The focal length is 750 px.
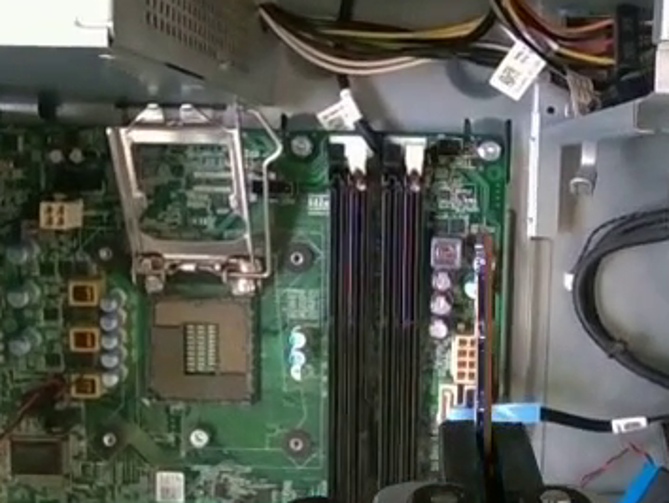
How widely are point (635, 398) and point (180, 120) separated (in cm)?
20.9

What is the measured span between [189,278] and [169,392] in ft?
0.15

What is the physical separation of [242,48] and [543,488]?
180 mm

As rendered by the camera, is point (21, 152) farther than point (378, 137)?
Yes

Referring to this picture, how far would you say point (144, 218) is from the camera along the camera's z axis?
298 mm

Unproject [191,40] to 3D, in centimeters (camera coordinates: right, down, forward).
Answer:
(-3.6, -5.4, 19.8)

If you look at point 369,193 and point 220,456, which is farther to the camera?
point 220,456

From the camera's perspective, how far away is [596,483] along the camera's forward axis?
0.30 m

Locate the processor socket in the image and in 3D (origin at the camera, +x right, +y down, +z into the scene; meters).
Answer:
(195, 335), at (-0.053, 0.033, 0.302)

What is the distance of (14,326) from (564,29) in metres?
0.24

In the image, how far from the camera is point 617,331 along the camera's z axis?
0.30 meters

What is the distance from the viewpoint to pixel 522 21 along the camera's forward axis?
0.788ft

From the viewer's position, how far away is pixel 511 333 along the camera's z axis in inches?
11.72

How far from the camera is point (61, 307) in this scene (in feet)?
1.01

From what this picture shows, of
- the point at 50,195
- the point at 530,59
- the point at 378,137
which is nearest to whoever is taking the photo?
the point at 530,59

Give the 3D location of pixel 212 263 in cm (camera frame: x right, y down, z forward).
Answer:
(-4.5, 0.5, 29.2)

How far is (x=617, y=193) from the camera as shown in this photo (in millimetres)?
289

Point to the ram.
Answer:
[482, 328]

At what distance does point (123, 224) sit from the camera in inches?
11.82
